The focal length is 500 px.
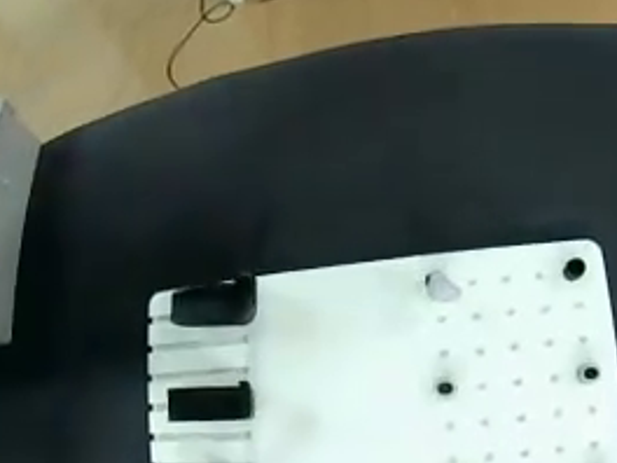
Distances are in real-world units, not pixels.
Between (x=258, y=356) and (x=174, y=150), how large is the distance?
19.4 centimetres

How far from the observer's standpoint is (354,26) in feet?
4.657

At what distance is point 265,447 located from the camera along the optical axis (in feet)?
0.902

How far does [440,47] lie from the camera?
34.7cm

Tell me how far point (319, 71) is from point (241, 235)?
140 mm

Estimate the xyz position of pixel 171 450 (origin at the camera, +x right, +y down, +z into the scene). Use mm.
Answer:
(-96, 136, 296)

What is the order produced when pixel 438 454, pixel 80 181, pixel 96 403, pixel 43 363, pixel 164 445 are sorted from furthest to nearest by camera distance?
1. pixel 80 181
2. pixel 43 363
3. pixel 96 403
4. pixel 164 445
5. pixel 438 454

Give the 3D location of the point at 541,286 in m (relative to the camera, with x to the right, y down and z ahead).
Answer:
(0.129, 0.028, 0.254)

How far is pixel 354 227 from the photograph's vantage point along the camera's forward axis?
1.028ft

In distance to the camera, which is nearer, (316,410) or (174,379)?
(316,410)

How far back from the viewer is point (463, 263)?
27.4 cm

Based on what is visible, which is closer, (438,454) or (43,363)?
(438,454)

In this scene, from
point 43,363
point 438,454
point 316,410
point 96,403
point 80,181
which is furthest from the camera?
point 80,181

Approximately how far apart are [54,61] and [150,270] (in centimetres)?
215.7

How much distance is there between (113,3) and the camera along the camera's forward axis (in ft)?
6.585

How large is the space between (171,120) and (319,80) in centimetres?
13.2

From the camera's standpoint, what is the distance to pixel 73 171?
44.3 centimetres

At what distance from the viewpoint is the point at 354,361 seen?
10.82 inches

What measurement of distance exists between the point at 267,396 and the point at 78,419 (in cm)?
17.7

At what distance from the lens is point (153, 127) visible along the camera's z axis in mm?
420

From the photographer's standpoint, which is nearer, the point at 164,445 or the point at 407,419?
the point at 407,419

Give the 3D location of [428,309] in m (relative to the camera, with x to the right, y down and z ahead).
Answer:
(0.068, 0.044, 0.271)

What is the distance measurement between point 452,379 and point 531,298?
0.212 feet
